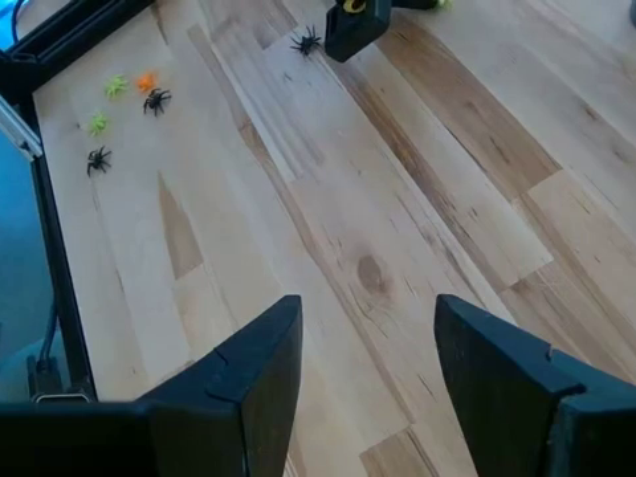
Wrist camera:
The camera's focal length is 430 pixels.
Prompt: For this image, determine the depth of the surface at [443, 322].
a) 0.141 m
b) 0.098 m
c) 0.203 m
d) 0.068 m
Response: b

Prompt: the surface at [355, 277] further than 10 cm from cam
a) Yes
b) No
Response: a

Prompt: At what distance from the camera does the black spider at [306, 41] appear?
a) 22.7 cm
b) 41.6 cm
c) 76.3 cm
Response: b

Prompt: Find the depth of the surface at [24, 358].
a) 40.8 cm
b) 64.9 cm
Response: a

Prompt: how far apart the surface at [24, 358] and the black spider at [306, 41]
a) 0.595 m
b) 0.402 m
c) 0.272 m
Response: b

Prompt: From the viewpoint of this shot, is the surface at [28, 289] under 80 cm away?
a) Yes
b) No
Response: a

